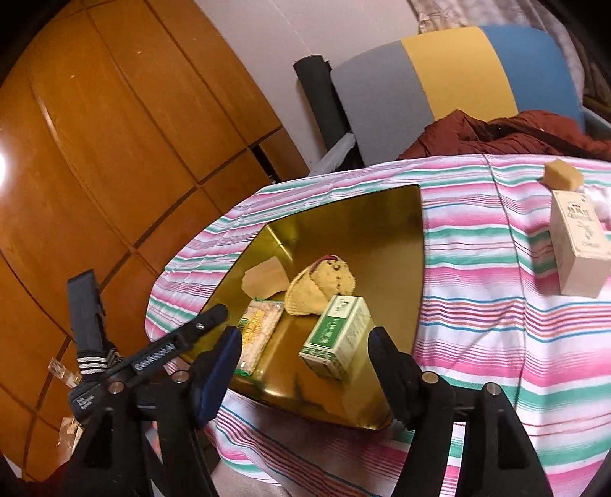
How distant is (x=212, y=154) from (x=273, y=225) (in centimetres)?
75.5

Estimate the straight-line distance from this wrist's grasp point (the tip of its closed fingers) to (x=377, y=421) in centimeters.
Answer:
9.8

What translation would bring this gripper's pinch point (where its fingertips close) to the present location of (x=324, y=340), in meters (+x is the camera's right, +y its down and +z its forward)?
(0.016, 0.023, 0.057)

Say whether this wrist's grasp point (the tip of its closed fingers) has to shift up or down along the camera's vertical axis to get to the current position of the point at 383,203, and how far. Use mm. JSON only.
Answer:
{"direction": "up", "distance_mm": 124}

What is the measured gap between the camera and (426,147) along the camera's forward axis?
470 millimetres

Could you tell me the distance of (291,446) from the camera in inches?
6.30

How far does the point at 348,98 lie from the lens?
82.6 cm

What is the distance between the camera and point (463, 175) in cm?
30.1

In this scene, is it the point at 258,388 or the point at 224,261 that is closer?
the point at 258,388

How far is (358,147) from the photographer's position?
949mm

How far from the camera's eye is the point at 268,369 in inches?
9.46

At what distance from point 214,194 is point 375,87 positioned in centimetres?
83.8

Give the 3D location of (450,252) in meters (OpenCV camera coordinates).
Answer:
(0.161, -0.017, 0.222)

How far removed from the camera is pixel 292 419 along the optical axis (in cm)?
18.0

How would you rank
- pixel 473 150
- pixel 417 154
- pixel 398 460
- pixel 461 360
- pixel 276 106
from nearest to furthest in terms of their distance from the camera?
1. pixel 398 460
2. pixel 461 360
3. pixel 473 150
4. pixel 417 154
5. pixel 276 106

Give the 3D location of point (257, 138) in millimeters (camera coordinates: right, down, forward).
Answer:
(-249, -711, 1134)

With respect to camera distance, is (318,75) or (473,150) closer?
(473,150)

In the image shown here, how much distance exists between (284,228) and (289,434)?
0.325m

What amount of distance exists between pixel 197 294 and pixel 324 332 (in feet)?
1.272

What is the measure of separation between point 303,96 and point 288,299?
1334 millimetres

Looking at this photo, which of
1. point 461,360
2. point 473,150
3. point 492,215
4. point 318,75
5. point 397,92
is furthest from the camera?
point 318,75

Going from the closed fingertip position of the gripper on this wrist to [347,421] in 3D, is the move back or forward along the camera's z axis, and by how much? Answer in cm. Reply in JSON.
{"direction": "forward", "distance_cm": 2.7}

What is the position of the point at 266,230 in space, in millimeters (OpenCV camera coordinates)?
(-66, -68, 417)

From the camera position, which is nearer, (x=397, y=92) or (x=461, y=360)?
(x=461, y=360)

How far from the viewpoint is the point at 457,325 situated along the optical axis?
0.165 m

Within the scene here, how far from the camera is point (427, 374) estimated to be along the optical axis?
0.074m

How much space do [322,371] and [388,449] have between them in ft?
0.293
